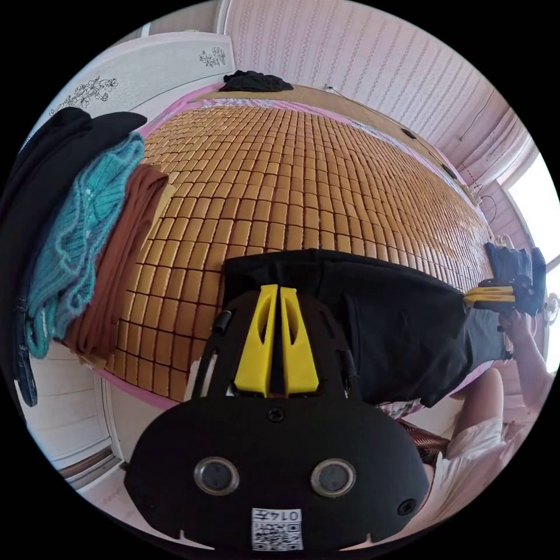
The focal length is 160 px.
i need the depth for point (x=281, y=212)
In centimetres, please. Roughly 22.2 centimetres.
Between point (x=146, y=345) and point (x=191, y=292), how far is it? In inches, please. Roughly 3.5 inches in a straight line.
